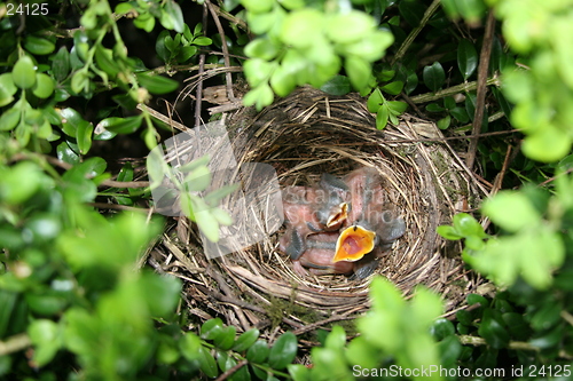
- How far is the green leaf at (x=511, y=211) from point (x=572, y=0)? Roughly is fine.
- roughly 7 cm
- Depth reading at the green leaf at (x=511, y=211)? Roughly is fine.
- roughly 16 cm
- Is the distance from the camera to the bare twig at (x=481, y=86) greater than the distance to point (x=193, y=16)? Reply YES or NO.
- NO
